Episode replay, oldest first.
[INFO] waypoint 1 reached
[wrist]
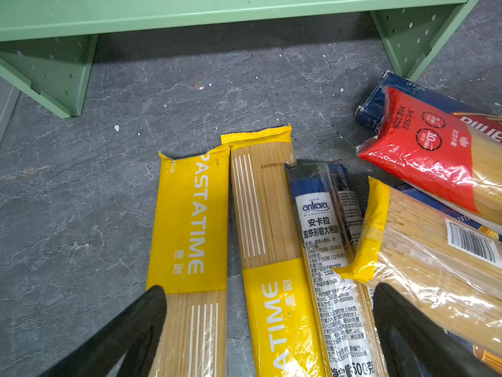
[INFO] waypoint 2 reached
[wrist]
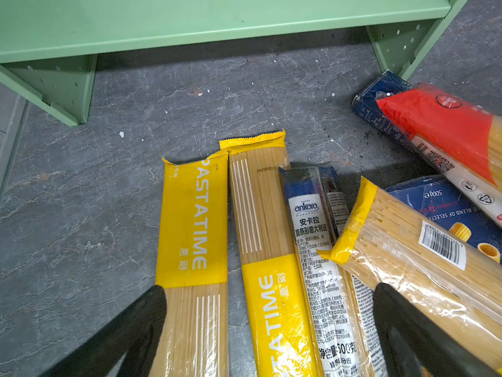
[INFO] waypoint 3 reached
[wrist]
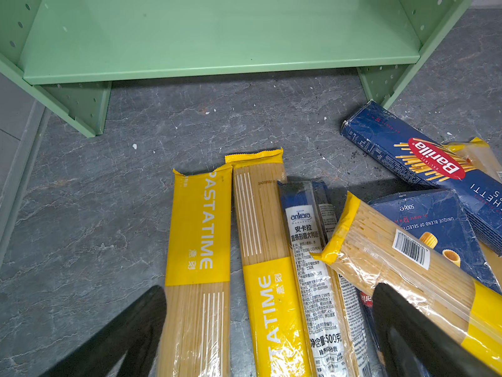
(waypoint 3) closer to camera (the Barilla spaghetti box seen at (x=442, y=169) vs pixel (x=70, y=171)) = Barilla spaghetti box seen at (x=442, y=169)
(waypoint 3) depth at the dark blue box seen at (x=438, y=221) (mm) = 244
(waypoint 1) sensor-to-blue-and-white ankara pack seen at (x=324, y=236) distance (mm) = 203
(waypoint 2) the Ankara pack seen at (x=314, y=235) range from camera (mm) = 227
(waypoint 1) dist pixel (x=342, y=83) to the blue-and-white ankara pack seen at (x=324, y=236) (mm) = 234
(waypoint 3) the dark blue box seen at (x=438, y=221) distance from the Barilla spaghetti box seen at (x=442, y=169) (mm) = 79
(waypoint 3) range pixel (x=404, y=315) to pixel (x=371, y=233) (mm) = 162
